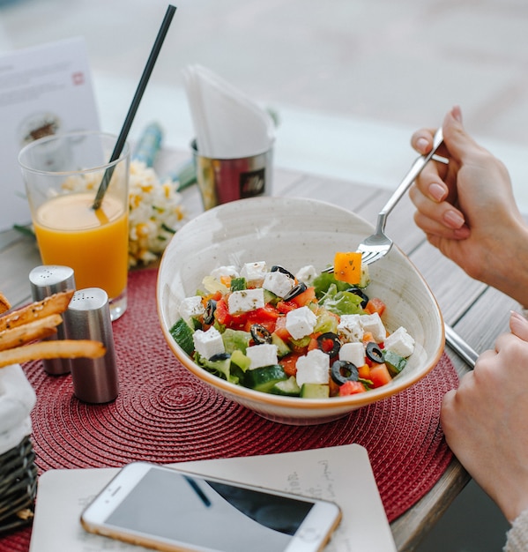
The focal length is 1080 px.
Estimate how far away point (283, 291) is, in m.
0.772
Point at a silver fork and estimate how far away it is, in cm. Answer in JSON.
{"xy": [379, 235], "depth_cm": 82.8}
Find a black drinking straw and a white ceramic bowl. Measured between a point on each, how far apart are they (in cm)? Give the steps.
Black drinking straw: pixel (134, 105), depth ≈ 81.2 cm
White ceramic bowl: pixel (297, 250), depth ≈ 85.6 cm
Difference across the image ≈ 16.5 cm
Depth difference = 85.6 - 81.2 = 4.4 cm
Straight-line distance = √(difference across the image² + depth difference²) = √(16.5² + 4.4²) = 17.1 cm
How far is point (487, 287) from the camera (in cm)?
90.7
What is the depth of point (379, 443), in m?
0.718
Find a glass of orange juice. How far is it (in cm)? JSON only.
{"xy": [75, 211], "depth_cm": 87.0}
